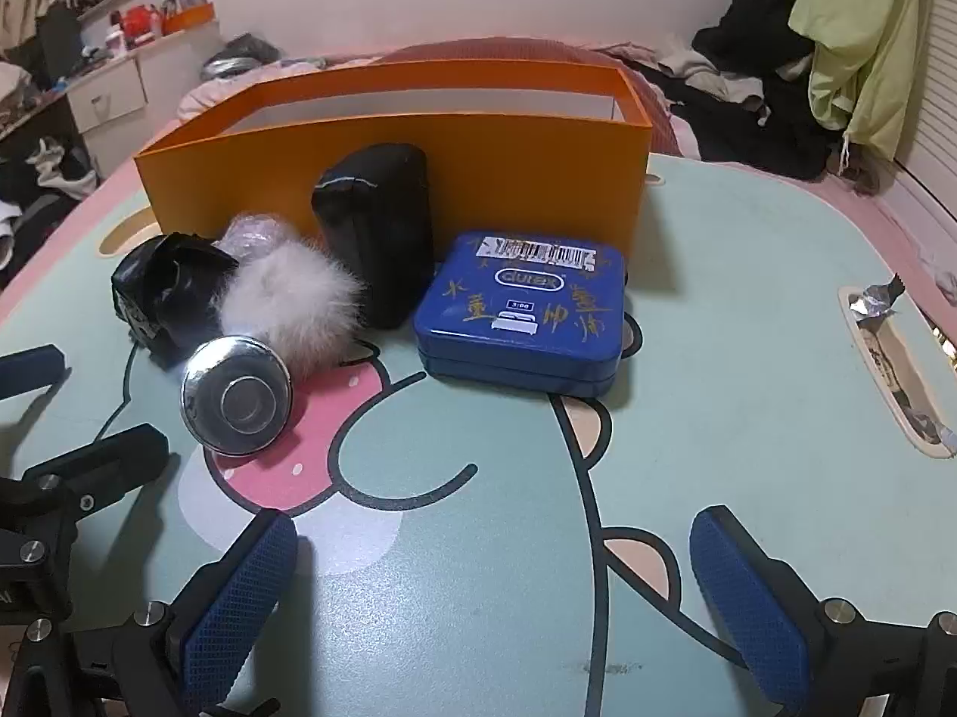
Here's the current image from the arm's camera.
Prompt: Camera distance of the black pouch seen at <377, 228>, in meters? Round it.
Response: 0.14

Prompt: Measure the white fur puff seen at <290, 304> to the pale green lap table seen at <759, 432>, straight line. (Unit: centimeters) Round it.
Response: 16

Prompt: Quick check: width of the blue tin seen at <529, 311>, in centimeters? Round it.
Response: 7

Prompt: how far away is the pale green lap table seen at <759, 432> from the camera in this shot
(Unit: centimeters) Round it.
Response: 14

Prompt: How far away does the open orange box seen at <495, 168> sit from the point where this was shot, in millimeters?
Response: 158

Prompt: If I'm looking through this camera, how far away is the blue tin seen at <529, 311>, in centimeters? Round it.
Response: 14

